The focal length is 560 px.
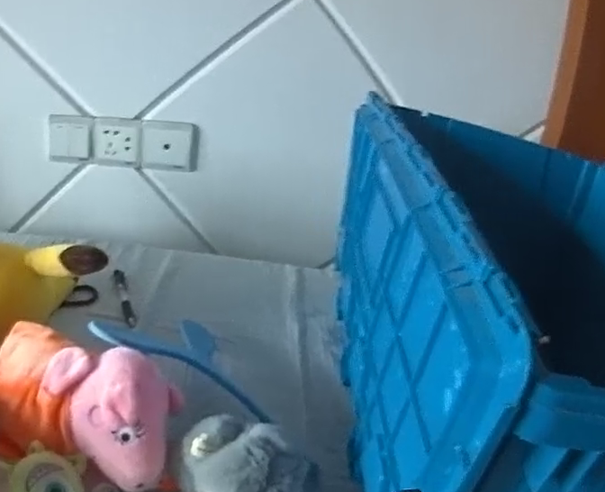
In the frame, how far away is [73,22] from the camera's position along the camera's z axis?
0.81 meters

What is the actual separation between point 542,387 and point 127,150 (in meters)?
0.82

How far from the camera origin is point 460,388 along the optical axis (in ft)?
0.88

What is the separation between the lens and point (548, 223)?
80.0cm

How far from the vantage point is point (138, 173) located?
937 millimetres

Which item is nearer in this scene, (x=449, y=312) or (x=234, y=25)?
(x=449, y=312)

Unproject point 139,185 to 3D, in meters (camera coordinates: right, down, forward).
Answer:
(-0.284, -0.111, 0.949)

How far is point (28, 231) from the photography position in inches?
37.86

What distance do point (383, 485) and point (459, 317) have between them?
0.443 ft

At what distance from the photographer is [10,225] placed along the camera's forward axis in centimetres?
95.4

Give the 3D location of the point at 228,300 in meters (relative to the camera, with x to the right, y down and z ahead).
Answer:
(-0.104, 0.077, 0.772)

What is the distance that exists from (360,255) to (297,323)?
230 millimetres

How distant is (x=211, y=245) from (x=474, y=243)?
29.10 inches

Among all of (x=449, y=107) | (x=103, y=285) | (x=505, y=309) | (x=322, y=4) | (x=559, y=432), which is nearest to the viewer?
(x=559, y=432)

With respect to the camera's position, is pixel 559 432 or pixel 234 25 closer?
pixel 559 432

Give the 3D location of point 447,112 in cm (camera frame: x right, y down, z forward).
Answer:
(26.3, -23.5, 93.7)

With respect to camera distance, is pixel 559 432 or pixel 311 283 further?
pixel 311 283

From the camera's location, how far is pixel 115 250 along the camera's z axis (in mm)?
836

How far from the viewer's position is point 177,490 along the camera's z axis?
455 millimetres

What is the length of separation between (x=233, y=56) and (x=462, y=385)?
28.79 inches

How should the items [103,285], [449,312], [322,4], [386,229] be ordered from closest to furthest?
1. [449,312]
2. [386,229]
3. [103,285]
4. [322,4]

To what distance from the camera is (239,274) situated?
2.758 ft

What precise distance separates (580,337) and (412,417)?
53.3 centimetres
